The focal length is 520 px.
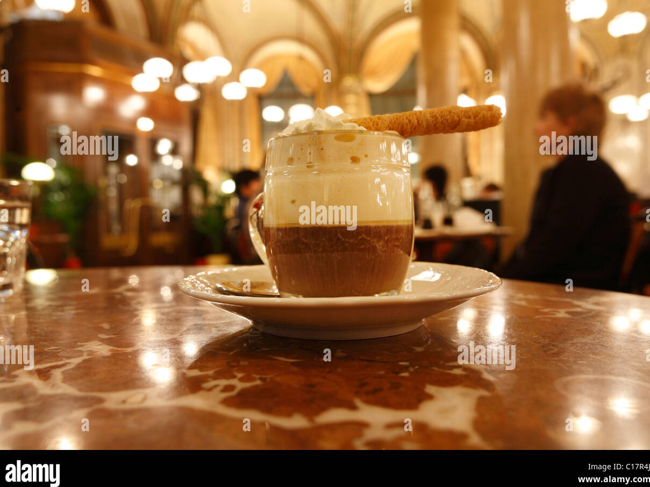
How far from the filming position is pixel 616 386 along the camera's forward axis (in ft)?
1.34

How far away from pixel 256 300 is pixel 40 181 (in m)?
7.89

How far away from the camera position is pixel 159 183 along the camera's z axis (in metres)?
9.43

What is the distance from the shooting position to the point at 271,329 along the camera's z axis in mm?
619

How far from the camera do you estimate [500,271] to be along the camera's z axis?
2.67 meters

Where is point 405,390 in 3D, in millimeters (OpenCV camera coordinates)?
(64, 116, 407)

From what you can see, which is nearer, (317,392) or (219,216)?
(317,392)

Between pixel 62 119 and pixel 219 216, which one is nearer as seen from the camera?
pixel 62 119

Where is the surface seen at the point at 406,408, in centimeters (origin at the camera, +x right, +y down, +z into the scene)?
(6, 12, 37)

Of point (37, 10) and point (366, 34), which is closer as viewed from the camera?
point (37, 10)

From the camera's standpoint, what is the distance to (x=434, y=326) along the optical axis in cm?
66

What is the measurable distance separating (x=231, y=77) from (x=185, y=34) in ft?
5.70

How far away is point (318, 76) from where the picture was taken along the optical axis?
14.0 metres

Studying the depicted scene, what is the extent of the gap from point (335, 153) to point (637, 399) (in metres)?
0.42

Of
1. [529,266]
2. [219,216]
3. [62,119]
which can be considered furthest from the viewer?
[219,216]

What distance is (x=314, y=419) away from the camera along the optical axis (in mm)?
352

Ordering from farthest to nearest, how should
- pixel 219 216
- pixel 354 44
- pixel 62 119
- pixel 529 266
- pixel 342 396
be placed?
pixel 354 44, pixel 219 216, pixel 62 119, pixel 529 266, pixel 342 396

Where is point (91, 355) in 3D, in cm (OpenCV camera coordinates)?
(-24, 12, 53)

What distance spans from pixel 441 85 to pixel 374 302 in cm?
753

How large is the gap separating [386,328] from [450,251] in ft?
12.1

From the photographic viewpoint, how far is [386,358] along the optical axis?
50 cm

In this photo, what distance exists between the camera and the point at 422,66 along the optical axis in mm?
7628

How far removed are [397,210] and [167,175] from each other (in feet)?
31.4
